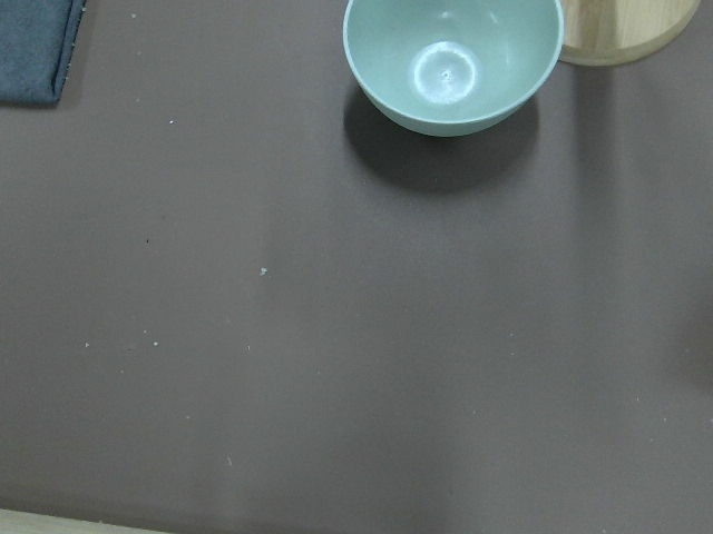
Tell me if pixel (520,383) is nearer to the camera than 46 centimetres.
yes
How far into the scene is pixel (39,249), counting from the camera? Round it.
The camera is 38 centimetres from pixel (39,249).
Is the gap between the camera and pixel (126,230) smaller than 60 centimetres?
yes
Is pixel (585,241) or is pixel (197,77) the farther one from the camera?
pixel (197,77)
